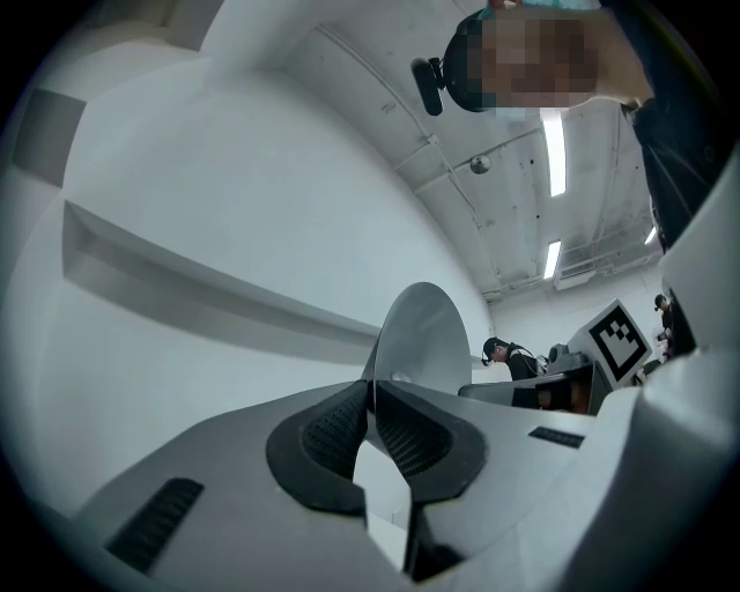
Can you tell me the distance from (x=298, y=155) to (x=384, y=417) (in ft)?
3.16

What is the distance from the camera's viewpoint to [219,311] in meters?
0.44

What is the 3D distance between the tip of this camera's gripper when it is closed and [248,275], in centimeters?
45.0

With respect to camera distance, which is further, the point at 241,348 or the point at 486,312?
the point at 486,312

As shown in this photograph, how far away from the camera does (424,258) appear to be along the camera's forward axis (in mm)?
1390

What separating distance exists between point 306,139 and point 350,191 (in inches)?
14.93

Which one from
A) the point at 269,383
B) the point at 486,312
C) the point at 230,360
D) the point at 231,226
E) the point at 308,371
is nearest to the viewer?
the point at 231,226

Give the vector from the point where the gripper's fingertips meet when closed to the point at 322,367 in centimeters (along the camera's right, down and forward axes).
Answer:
(-20.5, 23.3, 54.6)

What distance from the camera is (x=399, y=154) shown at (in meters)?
1.40

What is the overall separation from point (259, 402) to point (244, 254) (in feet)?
1.49

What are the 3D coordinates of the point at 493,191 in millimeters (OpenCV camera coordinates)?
(1567, -1347, 1783)

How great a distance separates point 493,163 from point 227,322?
8.695ft

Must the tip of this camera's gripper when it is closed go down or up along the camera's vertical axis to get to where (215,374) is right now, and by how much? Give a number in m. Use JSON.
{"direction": "down", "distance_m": 0.175}

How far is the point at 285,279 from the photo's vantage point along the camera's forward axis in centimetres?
47.9

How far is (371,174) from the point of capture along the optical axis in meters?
1.13

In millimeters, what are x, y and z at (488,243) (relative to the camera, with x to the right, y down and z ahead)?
(1980, -887, 2569)

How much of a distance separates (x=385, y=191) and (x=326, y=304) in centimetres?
106.6

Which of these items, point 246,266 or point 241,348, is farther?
point 241,348

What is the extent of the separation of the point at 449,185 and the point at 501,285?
9.228ft

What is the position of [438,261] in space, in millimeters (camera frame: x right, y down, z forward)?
(678, -341, 1676)

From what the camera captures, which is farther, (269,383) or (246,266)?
(269,383)

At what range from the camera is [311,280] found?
1.796 ft

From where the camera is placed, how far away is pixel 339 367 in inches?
28.13

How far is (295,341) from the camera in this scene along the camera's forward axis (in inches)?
23.85

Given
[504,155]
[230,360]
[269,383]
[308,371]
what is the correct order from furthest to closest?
1. [504,155]
2. [308,371]
3. [269,383]
4. [230,360]

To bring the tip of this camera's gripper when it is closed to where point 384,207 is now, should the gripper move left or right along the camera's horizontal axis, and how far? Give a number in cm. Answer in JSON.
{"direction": "right", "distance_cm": 8.0}

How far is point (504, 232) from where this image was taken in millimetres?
2328
